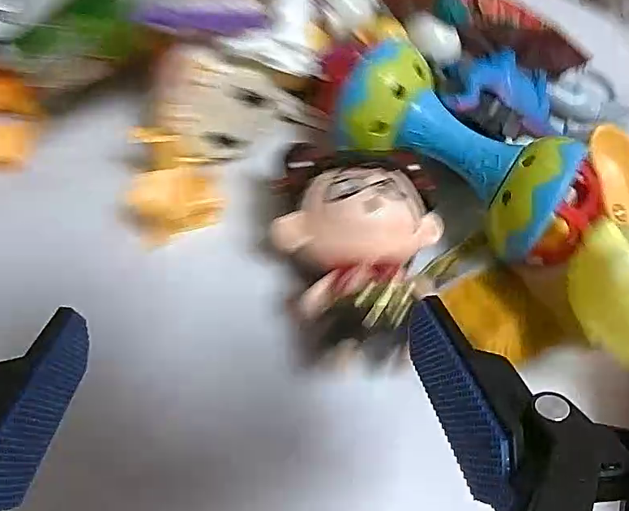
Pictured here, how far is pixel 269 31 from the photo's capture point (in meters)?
0.20

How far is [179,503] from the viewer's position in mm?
166

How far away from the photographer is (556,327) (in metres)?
0.22

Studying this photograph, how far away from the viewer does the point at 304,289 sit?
0.22 metres

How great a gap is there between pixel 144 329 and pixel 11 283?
0.07m

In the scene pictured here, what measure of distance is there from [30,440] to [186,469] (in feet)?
0.35

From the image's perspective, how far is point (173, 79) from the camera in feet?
0.68

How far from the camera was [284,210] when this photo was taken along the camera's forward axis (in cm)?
24.2

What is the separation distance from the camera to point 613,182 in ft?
0.86

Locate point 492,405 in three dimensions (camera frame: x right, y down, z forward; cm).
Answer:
(3.3, 2.8, 8.5)

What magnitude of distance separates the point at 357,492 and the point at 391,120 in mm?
159

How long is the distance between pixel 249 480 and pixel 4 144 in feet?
0.67

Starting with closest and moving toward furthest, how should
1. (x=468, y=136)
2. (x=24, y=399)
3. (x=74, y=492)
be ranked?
(x=24, y=399)
(x=74, y=492)
(x=468, y=136)

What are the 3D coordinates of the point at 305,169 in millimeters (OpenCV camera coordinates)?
(-4, -37, 214)

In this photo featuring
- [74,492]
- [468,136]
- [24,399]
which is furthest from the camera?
[468,136]

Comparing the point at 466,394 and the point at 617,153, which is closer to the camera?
the point at 466,394

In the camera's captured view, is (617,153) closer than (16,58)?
No

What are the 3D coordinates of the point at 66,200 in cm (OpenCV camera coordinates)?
(-12.2, -2.5, 22.5)

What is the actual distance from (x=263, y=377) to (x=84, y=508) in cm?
8.9

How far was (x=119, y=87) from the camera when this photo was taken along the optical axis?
0.27 meters

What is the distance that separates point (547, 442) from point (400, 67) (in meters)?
0.19

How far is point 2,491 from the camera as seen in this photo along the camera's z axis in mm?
65
